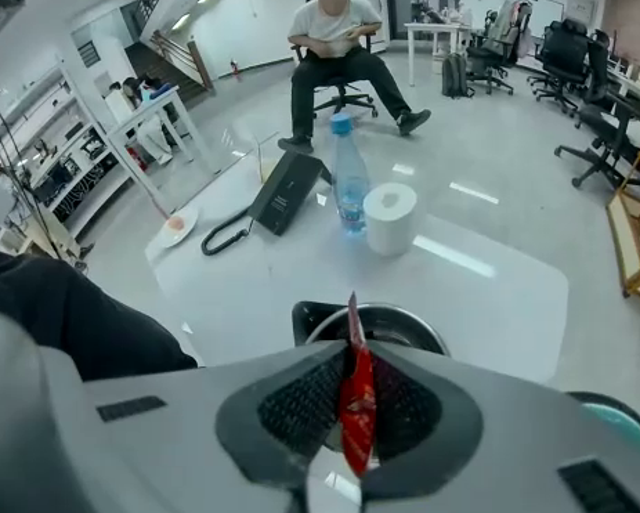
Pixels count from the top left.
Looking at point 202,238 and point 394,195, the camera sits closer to point 394,195.
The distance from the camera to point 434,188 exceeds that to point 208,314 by 601 millimeters.
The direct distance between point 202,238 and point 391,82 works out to 1457 millimeters.
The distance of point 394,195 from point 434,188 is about 903 millimeters.
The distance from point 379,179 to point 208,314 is 1105 millimeters.
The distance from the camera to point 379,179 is 1150 millimeters.
